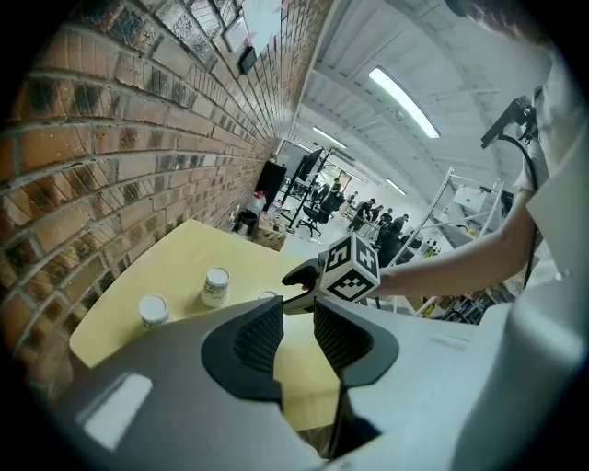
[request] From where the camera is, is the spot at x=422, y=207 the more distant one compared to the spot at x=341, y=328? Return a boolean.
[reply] true
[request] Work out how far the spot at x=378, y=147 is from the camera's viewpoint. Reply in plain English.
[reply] The depth of the spot at x=378, y=147 is 10.7ft.
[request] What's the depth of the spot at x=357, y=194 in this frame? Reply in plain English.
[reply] The range from the camera to the spot at x=357, y=194 is 14.5ft.
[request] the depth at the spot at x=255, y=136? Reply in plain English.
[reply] The distance from the camera to the spot at x=255, y=136 is 3.3ft.
